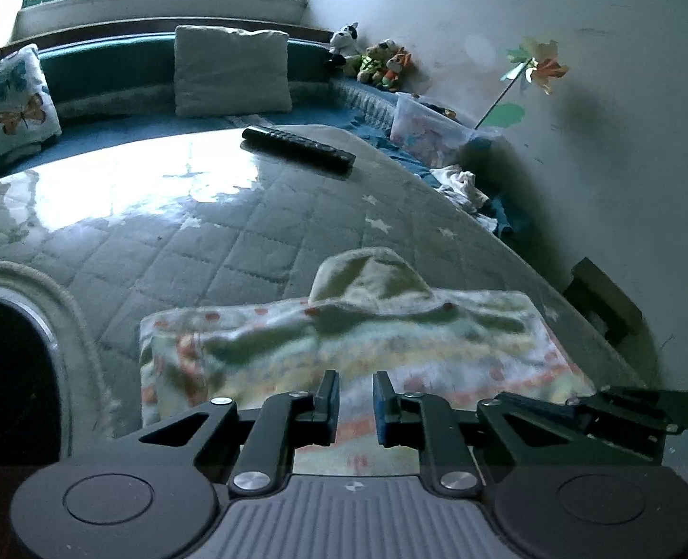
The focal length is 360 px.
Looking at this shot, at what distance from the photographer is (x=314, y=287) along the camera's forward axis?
0.263m

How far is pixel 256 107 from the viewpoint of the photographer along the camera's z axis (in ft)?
5.176

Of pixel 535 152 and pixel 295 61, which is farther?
pixel 295 61

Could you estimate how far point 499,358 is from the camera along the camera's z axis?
25.2 cm

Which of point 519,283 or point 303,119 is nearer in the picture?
point 519,283

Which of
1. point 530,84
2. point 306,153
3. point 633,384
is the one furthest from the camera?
point 530,84

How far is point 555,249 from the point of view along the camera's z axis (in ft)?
4.358

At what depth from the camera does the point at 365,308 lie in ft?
0.791

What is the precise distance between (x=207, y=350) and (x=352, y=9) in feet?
7.958

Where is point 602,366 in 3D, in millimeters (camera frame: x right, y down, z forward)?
(285, 94, 307)

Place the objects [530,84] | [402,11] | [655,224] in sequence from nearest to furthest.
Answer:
[655,224] < [530,84] < [402,11]

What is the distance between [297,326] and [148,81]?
5.650 ft

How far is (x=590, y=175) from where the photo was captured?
1.118 m

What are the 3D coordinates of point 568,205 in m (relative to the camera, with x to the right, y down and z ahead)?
(0.924, -0.316, 1.230)

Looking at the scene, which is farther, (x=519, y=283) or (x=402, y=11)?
(x=402, y=11)

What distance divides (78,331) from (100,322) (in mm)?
18

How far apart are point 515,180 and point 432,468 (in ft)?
5.256

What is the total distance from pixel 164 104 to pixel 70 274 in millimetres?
1603

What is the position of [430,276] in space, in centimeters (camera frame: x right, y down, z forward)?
(8.5, -0.3, 34.1)

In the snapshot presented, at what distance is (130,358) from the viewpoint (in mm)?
194

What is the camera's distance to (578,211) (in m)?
1.200

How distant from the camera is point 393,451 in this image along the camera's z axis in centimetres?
17.0

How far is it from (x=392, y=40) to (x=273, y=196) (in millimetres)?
1825
